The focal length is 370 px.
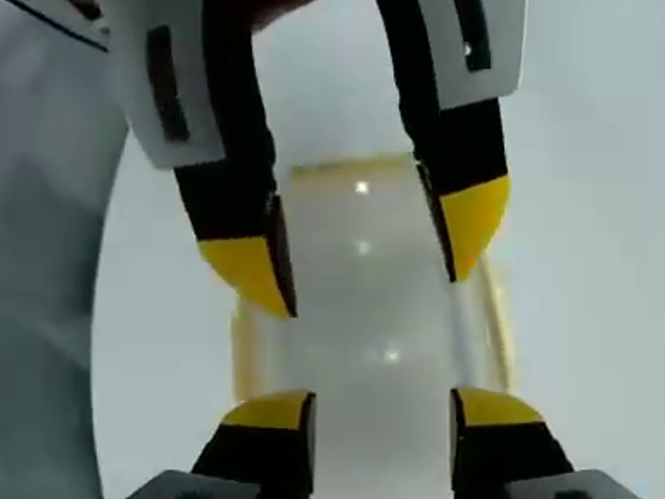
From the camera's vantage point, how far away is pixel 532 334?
203 millimetres

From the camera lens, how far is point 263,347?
0.715ft

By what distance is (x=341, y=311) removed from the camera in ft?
0.726

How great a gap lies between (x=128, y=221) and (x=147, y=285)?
5.9 centimetres

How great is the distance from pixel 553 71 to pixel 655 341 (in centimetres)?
26.7

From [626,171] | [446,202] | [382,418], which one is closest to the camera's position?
[446,202]

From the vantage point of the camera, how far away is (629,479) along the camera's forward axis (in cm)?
15.3

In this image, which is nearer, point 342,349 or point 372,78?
point 342,349

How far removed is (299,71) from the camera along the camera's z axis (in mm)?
296

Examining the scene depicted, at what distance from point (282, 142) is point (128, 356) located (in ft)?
0.643

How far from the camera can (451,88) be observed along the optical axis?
0.074 metres

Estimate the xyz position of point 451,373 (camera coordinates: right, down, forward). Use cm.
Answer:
(6.9, 7.5, 20.1)

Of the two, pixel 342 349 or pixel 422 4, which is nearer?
pixel 422 4

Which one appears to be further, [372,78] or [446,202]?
[372,78]

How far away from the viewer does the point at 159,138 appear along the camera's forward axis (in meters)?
0.080

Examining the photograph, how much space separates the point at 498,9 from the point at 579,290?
0.215 meters

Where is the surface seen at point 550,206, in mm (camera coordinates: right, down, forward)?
(158, -29, 231)

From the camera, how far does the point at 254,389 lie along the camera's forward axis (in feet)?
0.687

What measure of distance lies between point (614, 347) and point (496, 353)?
9.2cm

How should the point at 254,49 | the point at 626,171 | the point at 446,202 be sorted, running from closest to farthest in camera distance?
the point at 446,202 → the point at 626,171 → the point at 254,49

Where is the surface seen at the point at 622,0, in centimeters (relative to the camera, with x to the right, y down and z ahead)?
(45.1, -39.1, 33.7)

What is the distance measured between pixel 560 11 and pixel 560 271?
0.355m

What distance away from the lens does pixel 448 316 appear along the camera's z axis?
0.701 feet
